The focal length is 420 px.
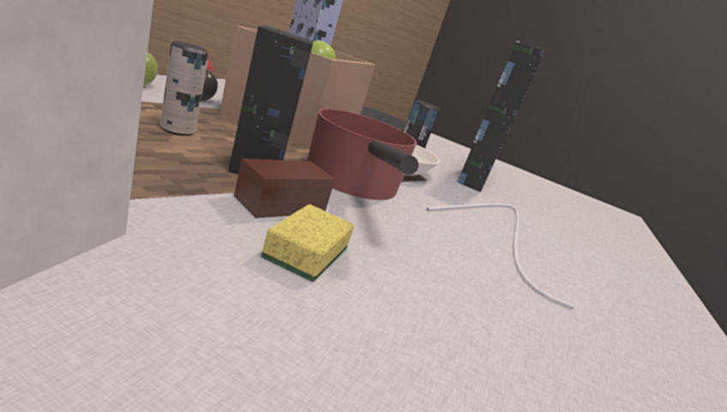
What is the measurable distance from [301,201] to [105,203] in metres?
0.23

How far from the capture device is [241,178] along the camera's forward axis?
1.690 feet

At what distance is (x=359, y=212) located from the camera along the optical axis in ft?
2.00

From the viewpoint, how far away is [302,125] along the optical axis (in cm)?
80.5

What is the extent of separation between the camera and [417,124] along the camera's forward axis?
3.413ft

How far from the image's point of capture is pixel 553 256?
0.70m

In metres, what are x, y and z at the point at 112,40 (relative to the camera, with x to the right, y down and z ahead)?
(-0.176, -0.116, 0.297)

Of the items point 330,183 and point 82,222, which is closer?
point 82,222

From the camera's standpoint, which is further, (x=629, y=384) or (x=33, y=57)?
(x=629, y=384)

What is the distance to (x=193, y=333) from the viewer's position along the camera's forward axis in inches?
12.10

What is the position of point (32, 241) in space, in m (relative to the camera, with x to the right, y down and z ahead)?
(-0.233, 0.025, 0.298)

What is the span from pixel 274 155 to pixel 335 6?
0.72m

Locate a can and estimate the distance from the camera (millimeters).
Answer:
(183, 87), 634 millimeters

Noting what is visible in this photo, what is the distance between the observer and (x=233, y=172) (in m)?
0.59

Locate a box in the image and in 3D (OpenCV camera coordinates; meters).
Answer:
[270,95], at (-0.122, -0.145, 0.557)

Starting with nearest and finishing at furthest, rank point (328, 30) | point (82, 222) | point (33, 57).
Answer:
1. point (33, 57)
2. point (82, 222)
3. point (328, 30)

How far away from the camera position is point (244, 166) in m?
0.51

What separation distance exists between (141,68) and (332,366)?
273 millimetres

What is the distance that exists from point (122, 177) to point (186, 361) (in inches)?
6.72
